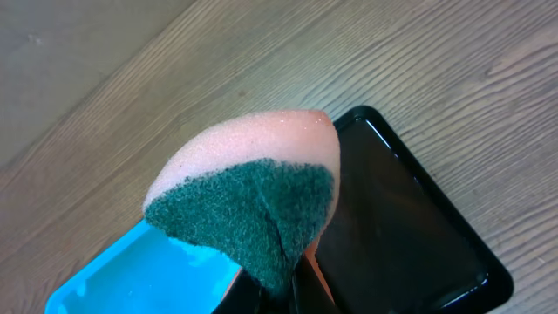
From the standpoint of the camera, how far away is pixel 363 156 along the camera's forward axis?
38.4 cm

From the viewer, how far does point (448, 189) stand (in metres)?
0.356

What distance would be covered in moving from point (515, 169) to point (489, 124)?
2.43 inches

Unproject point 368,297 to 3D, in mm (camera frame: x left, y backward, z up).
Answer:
(-120, -367, -186)

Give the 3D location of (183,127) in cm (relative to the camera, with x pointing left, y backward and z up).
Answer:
(15.4, -46.9, 4.6)

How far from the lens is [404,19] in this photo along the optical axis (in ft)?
1.282

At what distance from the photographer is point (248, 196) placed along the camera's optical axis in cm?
7.0

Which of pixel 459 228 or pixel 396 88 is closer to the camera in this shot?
pixel 459 228

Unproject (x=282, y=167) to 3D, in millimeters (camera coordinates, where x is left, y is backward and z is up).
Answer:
(-2, -70, -3)

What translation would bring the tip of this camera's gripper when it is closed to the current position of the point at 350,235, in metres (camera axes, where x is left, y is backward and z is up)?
(-0.099, -0.286, -0.072)

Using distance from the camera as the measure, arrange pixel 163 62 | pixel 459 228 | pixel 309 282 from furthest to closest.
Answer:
pixel 163 62, pixel 459 228, pixel 309 282

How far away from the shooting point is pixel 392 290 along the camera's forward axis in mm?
360

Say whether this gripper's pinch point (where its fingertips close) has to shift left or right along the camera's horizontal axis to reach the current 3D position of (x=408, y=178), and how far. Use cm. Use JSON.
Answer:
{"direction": "right", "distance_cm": 17.2}

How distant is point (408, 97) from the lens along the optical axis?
1.245 feet

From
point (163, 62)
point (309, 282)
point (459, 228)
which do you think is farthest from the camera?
point (163, 62)

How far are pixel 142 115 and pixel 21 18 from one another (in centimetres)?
19.5

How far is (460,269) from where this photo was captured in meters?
0.340

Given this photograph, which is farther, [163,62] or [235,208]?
[163,62]

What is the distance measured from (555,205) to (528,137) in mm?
83

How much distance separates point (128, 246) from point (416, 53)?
1.752ft

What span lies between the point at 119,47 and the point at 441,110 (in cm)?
52.0

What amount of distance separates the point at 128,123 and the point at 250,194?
1.659 feet

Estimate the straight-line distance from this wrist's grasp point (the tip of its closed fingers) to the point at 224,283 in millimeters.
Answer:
371

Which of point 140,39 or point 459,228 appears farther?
point 140,39

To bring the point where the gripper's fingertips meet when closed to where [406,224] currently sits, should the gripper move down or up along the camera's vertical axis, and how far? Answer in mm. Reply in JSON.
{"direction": "down", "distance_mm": 54}

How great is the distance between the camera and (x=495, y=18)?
360 millimetres

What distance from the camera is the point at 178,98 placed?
47.8 centimetres
